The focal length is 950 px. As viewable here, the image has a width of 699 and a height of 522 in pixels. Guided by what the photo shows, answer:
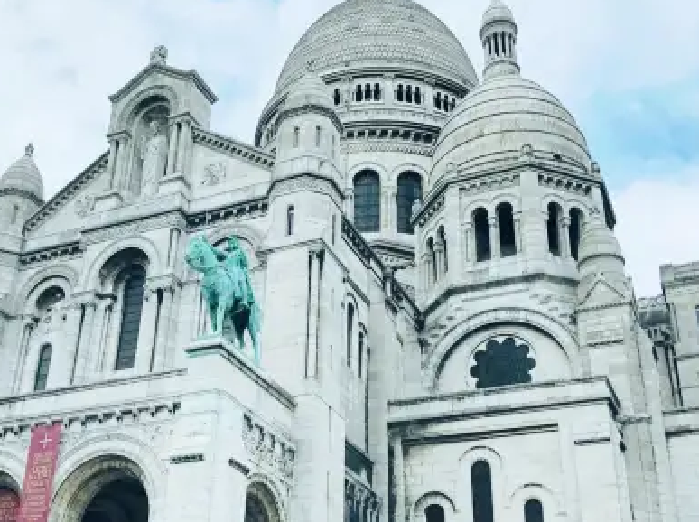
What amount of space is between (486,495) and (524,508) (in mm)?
1225

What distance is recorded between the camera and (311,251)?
26.9 meters

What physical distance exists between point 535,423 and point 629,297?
6.13 metres

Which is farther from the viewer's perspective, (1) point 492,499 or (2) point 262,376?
(1) point 492,499

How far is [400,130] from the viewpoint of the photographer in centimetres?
4684

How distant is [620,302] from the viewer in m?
31.0

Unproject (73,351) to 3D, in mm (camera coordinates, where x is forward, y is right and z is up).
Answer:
(28828, -8576, -2790)

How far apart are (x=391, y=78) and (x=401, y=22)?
5584 millimetres

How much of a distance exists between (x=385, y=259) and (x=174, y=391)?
20887 millimetres

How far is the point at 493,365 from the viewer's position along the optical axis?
110ft

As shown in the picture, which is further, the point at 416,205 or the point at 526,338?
the point at 416,205

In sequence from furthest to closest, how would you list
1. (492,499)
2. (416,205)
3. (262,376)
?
(416,205) > (492,499) > (262,376)

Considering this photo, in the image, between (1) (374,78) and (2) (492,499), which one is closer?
(2) (492,499)

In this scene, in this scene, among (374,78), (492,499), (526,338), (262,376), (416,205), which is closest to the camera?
(262,376)

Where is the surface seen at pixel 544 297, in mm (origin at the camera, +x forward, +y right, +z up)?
(33259, 6658, -1259)

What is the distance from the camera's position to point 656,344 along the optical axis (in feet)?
133

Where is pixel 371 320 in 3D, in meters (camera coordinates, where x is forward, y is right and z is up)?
(31.09, 0.70, -1.95)

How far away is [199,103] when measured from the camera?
32541mm

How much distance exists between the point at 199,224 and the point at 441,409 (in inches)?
374

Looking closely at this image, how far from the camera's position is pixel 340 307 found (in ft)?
92.0

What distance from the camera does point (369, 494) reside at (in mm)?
27882

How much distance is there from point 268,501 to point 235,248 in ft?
20.6

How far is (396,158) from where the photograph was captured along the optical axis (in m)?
45.9
